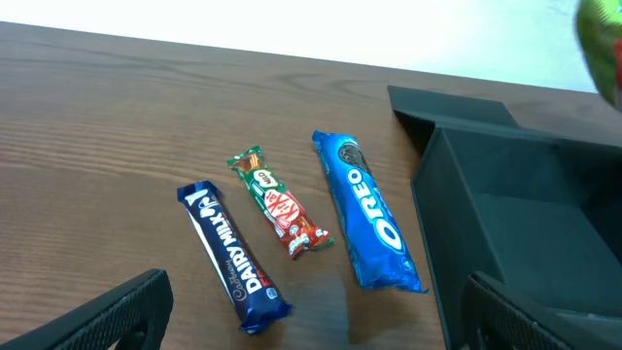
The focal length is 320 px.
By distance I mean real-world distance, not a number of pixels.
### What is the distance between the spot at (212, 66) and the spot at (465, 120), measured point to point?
~16.0 inches

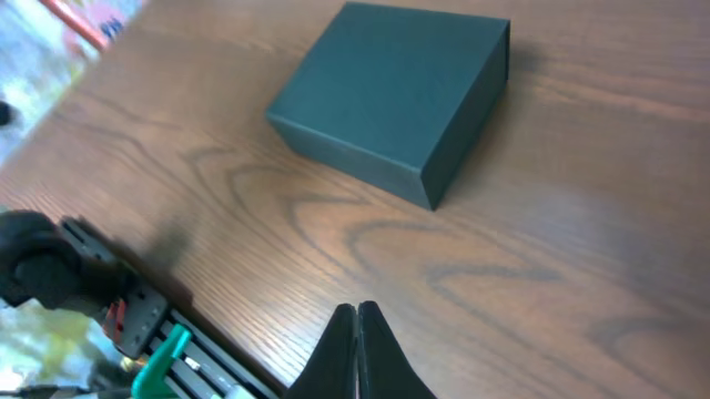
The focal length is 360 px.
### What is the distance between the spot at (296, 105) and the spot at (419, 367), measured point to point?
~11.2 inches

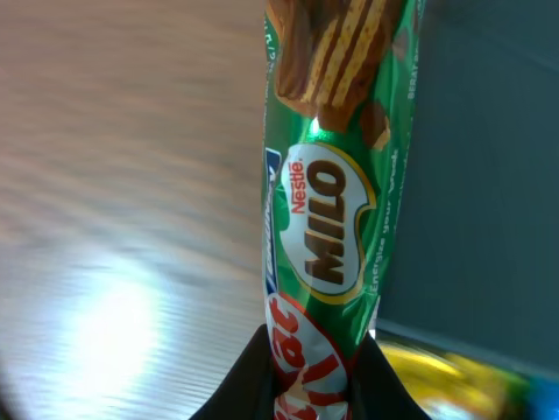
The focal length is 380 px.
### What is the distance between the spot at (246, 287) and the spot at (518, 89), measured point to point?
~7.7 inches

